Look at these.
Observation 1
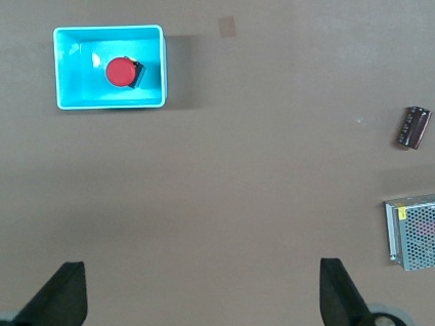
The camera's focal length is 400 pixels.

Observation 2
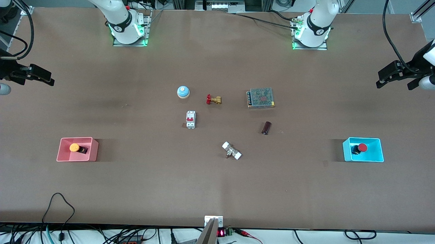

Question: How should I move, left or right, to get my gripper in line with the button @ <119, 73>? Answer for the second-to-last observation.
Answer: Left

